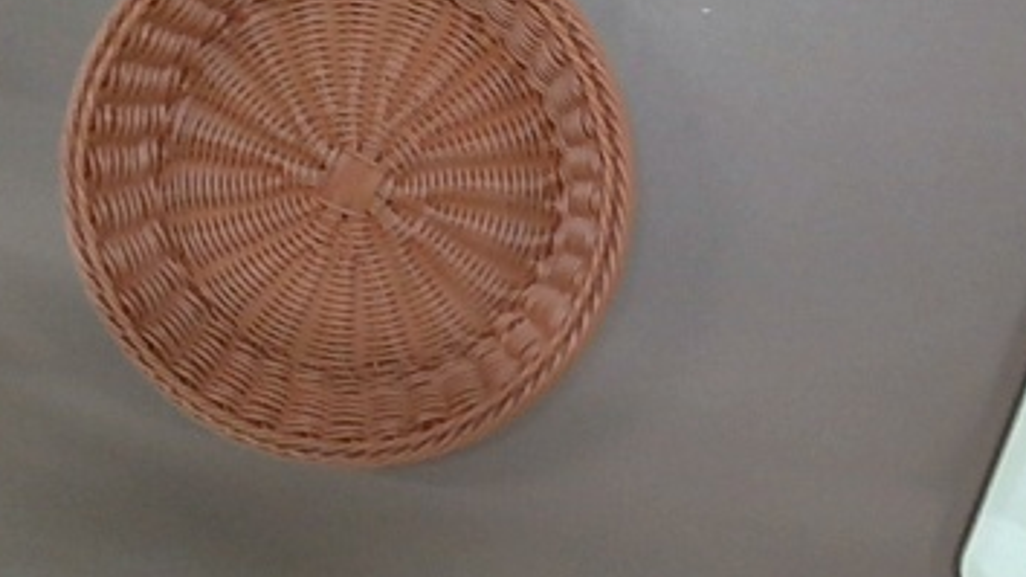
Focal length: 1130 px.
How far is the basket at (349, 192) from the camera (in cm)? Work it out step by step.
Physical span ≈ 28.8 cm
Edge pixels: (65, 179), (630, 179)
Apparent span = 630 − 65 = 565 px
Depth = focal length × physical span ÷ apparent span = 1130 × 28.8 ÷ 565 = 57.6 cm
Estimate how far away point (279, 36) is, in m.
0.60
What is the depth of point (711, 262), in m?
0.63
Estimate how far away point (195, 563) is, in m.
0.66
